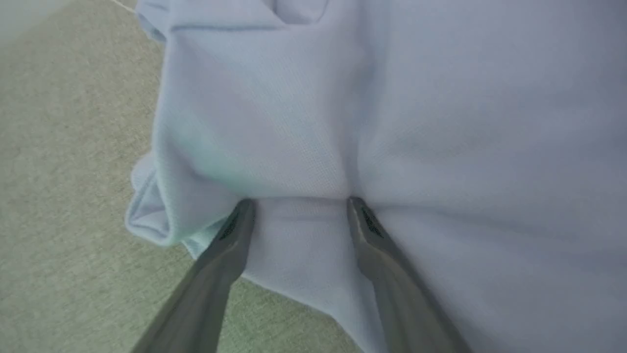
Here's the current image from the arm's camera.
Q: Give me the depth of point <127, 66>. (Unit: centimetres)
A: approximately 12.1 centimeters
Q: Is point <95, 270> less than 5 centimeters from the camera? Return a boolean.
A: false
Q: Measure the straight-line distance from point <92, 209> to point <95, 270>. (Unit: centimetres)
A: approximately 2.6 centimeters
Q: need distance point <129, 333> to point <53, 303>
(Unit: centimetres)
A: approximately 3.8 centimeters
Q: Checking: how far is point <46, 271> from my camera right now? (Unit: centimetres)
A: approximately 9.9 centimeters
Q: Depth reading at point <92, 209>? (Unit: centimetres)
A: approximately 10.4 centimeters
